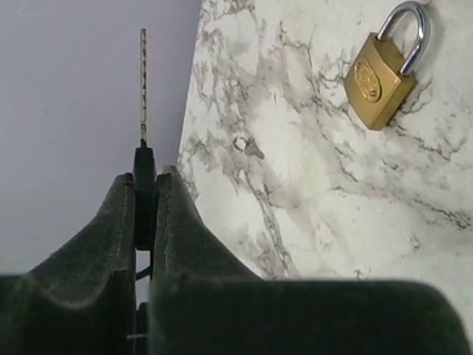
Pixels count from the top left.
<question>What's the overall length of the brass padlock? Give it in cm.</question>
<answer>I make the brass padlock about 6 cm.</answer>
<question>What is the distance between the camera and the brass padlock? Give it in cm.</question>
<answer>Its depth is about 23 cm.</answer>
